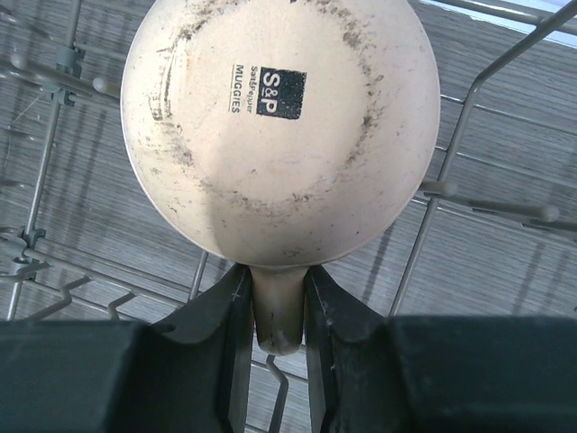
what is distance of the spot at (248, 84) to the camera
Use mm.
81
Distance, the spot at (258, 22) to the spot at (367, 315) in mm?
72
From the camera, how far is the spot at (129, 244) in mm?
242
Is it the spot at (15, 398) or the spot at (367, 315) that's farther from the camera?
spot at (367, 315)
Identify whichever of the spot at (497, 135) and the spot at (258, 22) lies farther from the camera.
spot at (497, 135)
